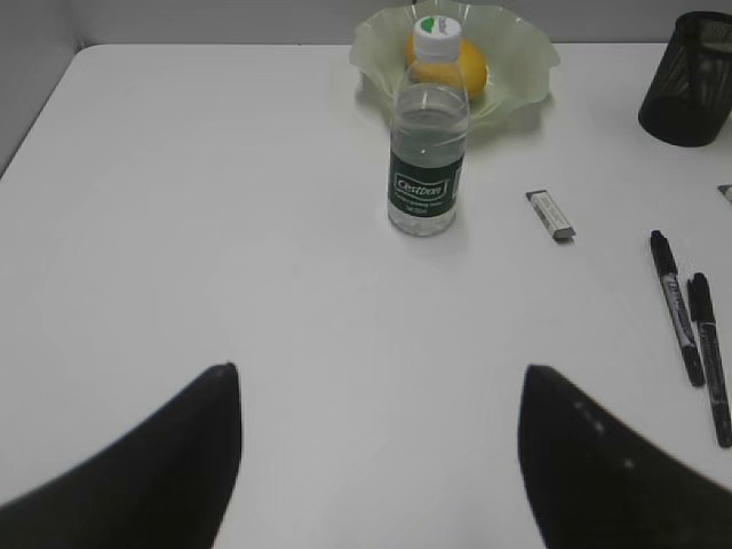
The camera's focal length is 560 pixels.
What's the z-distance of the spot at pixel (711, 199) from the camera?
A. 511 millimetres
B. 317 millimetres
A
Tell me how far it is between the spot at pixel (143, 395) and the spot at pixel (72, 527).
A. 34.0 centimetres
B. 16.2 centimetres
A
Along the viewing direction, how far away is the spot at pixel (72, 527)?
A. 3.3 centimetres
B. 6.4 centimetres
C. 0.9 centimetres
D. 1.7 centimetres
B
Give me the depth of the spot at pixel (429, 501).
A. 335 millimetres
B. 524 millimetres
A
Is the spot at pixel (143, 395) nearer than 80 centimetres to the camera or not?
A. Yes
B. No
A
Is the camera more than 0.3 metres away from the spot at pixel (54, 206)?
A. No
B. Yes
B
